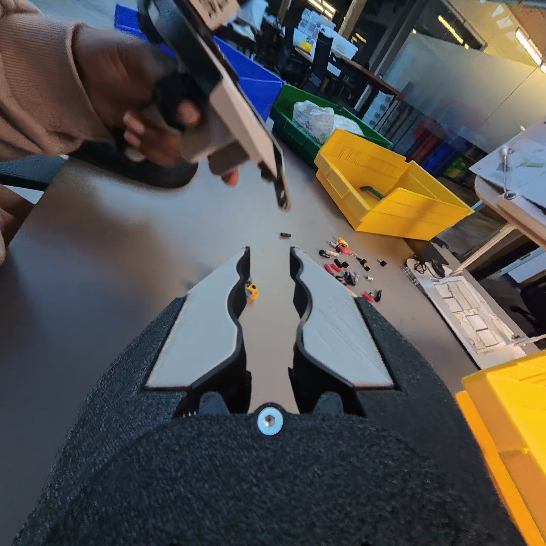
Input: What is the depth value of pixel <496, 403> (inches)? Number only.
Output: 8.4
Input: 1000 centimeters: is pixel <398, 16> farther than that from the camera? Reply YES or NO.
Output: NO
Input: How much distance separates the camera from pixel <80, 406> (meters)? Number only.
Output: 0.134
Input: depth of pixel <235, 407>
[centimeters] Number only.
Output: 16.5
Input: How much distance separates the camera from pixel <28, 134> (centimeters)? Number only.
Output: 19.4
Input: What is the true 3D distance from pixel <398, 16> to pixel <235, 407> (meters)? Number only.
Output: 7.486
